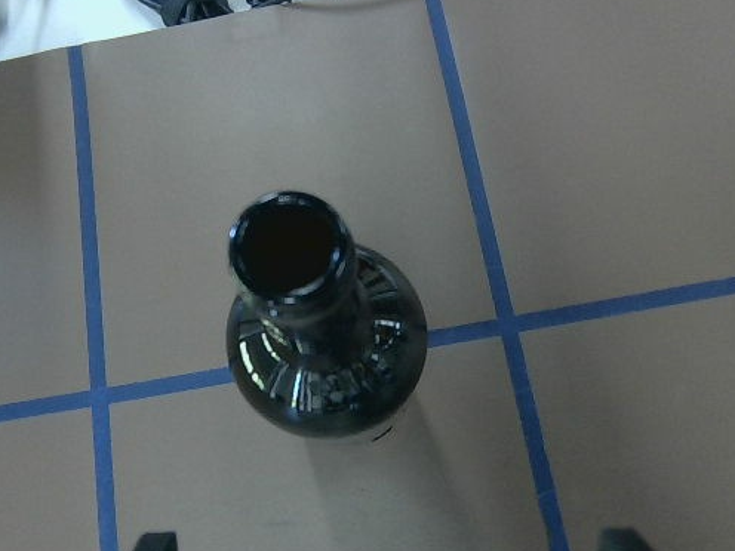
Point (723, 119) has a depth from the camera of 42.7 cm.
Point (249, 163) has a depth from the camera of 43.2 cm.
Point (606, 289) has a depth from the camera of 40.0 cm.
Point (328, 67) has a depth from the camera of 44.9 cm.
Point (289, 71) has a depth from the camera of 44.9 cm.
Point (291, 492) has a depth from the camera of 37.3 cm.
